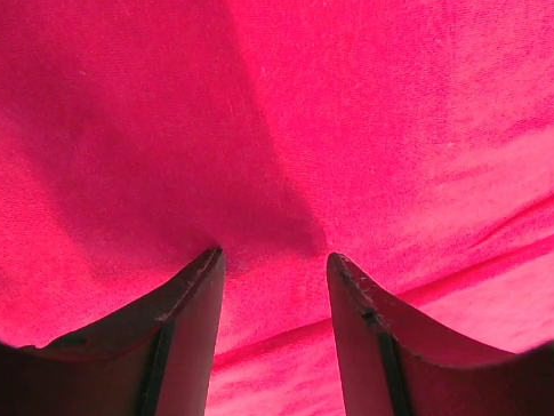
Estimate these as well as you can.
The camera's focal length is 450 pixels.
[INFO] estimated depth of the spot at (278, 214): 14.4 centimetres
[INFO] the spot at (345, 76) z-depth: 12.1 centimetres
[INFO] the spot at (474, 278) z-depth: 19.9 centimetres
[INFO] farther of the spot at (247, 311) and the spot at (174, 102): The spot at (247, 311)
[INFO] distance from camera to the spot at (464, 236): 17.7 centimetres
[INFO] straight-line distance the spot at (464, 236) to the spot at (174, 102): 12.6 centimetres
